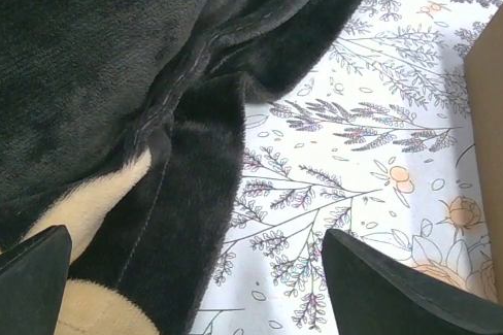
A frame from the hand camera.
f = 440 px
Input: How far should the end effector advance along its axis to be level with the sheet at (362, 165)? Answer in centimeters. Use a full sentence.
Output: The forward distance from the fingertips along the tool axis to the sheet at (362, 165) is 8.6 centimeters.
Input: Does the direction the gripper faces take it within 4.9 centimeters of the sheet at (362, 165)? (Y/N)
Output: N
